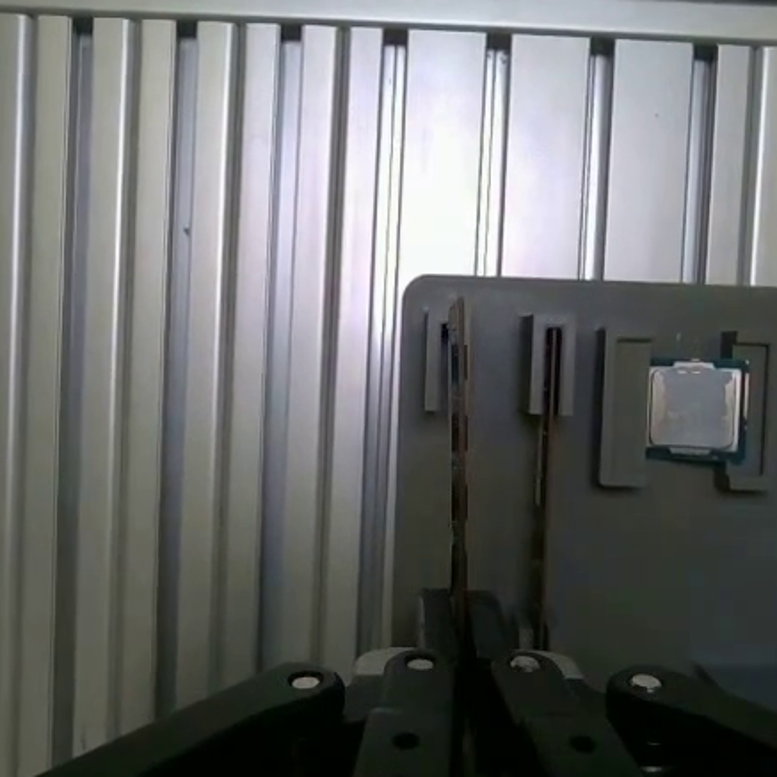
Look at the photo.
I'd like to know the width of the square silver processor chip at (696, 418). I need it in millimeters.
32 mm.

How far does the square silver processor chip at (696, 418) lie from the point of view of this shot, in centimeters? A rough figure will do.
25 cm.

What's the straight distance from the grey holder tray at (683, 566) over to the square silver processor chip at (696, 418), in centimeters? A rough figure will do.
6 cm.

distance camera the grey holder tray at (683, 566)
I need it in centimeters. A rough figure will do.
26 cm.

